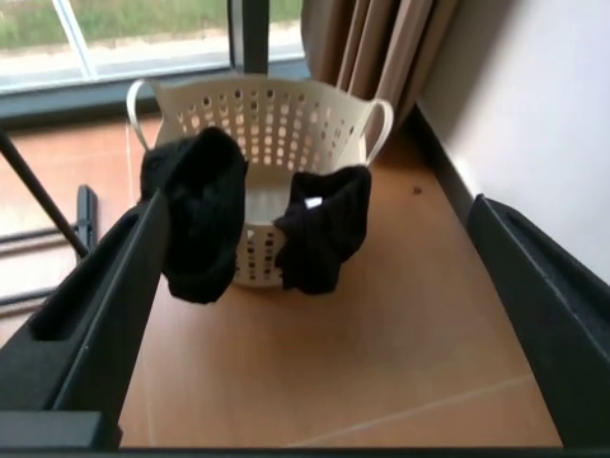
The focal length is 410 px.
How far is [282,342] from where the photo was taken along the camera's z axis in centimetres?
88.9

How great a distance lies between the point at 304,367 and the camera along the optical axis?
2.826ft

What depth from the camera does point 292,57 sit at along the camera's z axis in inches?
52.43

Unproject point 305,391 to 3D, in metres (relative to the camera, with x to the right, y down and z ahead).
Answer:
(0.001, 0.329, 0.833)

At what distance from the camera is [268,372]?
0.85 m

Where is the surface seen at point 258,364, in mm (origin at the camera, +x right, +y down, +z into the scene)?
(-97, 283, 856)

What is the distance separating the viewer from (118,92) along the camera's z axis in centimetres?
124.5

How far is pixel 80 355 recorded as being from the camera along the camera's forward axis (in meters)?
0.10

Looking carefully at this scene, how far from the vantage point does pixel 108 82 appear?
4.171 feet

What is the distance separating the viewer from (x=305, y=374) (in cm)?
85.3

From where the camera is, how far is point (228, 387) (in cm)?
82.2
